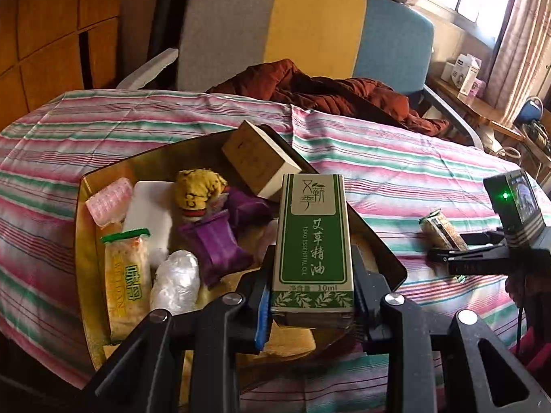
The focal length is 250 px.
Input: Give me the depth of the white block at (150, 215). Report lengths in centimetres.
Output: 21.8 centimetres
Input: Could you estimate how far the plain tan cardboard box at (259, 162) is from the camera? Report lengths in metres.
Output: 0.276 metres
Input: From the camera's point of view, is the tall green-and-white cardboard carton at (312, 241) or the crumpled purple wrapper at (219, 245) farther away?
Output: the crumpled purple wrapper
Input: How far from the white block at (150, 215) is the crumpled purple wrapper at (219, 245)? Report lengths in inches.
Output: 3.4 inches
